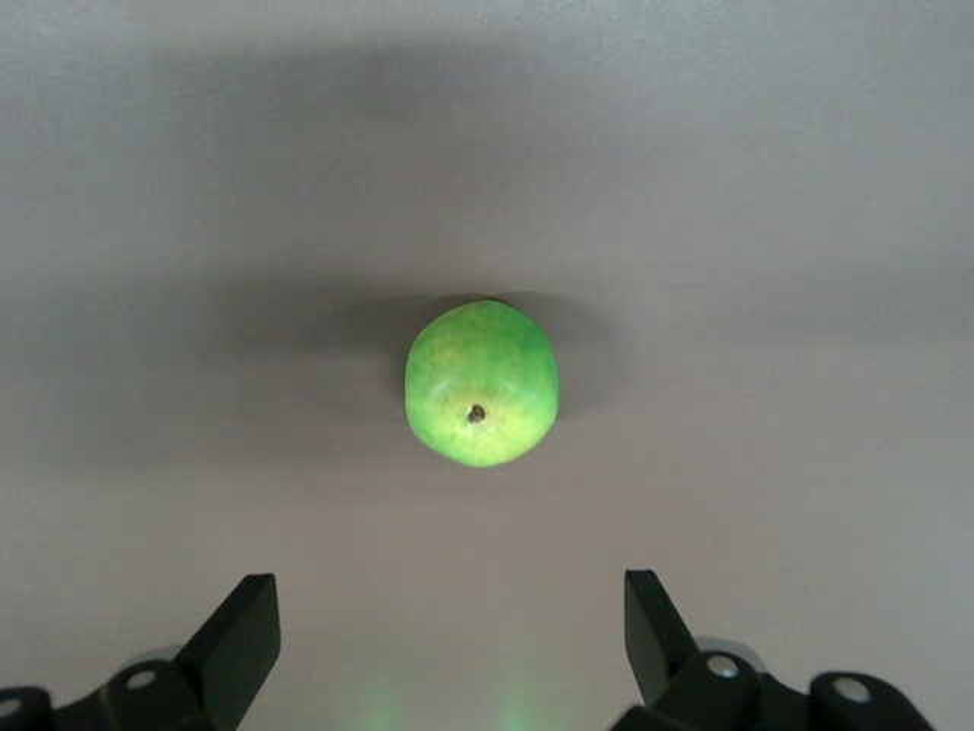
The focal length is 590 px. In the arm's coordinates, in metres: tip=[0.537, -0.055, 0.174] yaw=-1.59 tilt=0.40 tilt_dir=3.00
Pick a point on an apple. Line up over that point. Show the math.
Apple: pixel (480, 402)
Where the gripper would land: (476, 371)
Error right in the image ≈ 0.001 m
Error up in the image ≈ -0.014 m
Image right, in the arm's axes = (cos(yaw), sin(yaw)) = (cos(-1.59), sin(-1.59)) = (-0.019, -1.000)
Image up, in the arm's axes = (-sin(yaw), cos(yaw)) = (1.000, -0.019)
Move = error right × image right + error up × image up = 0.001 × (-0.019, -1.000) + (-0.014) × (1.000, -0.019) = (-0.014, -0.001) m
New position = tip + move = (0.537, -0.055) + (-0.014, -0.001) = (0.523, -0.056) m
Length of the move = √((-0.014)² + (-0.001)²) = 0.014 m
Lined up before the move (within 0.02 m)? 0.014 < 0.02, so yes
